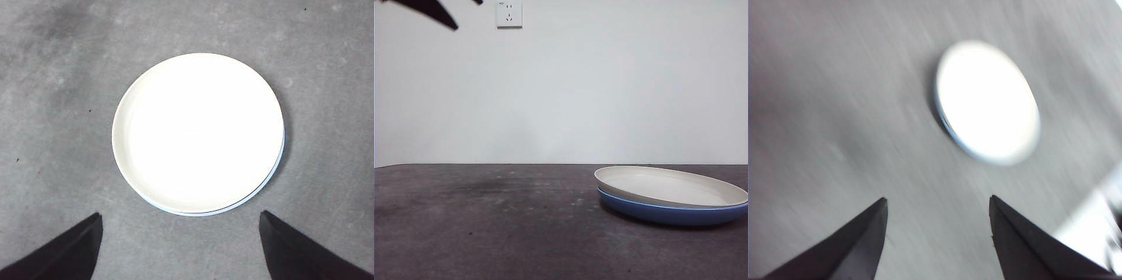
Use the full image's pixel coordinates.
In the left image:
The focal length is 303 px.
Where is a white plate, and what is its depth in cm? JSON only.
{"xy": [199, 130], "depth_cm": 39.1}
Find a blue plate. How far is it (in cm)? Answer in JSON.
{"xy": [275, 162], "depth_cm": 33.4}
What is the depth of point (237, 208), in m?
0.35
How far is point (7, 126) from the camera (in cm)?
45.9
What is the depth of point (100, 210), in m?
0.38
